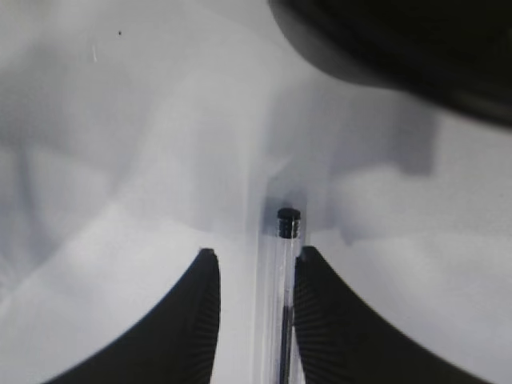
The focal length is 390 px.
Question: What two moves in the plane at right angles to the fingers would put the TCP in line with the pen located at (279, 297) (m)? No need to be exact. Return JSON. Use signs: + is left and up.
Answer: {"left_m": -0.01, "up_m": -0.03}

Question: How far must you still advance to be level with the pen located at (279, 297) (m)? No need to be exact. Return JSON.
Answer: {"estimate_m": 0.02}

